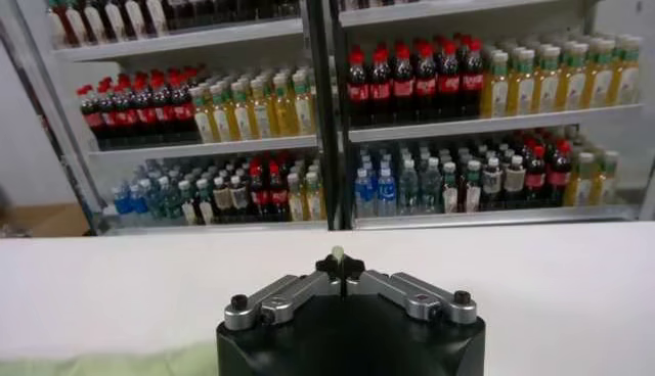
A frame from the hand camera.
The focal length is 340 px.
Q: Which is farther away in this picture, the surface at <394, 173> or the surface at <38, 331>?
A: the surface at <394, 173>
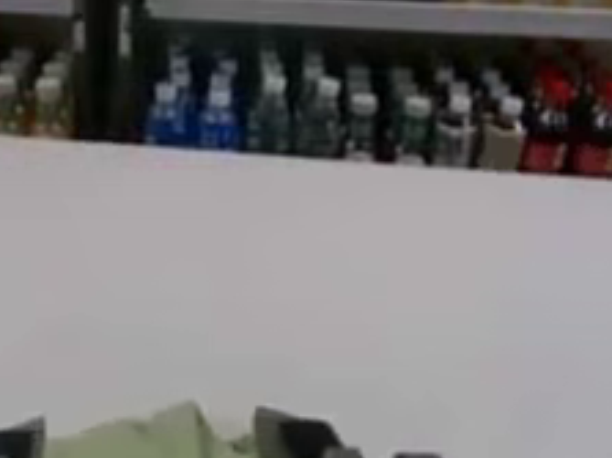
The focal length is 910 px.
Q: Which is farther away in this picture, the surface at <495, 9> or the surface at <413, 193>?
A: the surface at <495, 9>
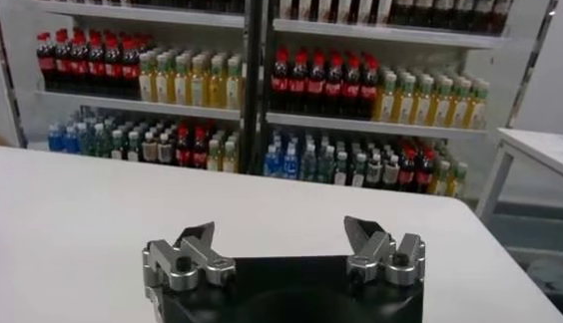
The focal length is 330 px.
Q: Which is farther away in this picture, the surface at <153, 211> or the surface at <328, 121>?
A: the surface at <328, 121>
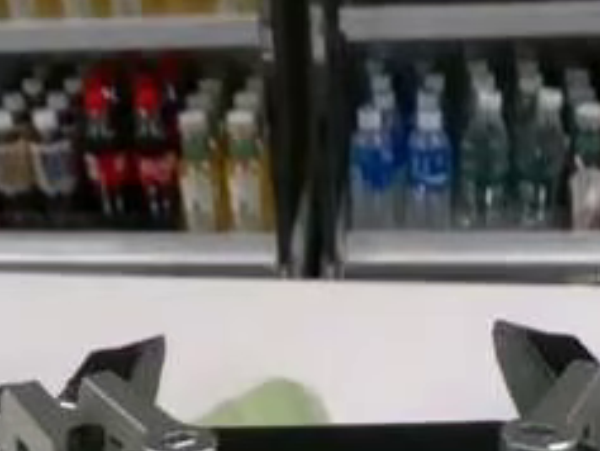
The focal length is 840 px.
Q: Which is farther away in this picture, the surface at <211, 257> or the surface at <325, 41>?
A: the surface at <211, 257>
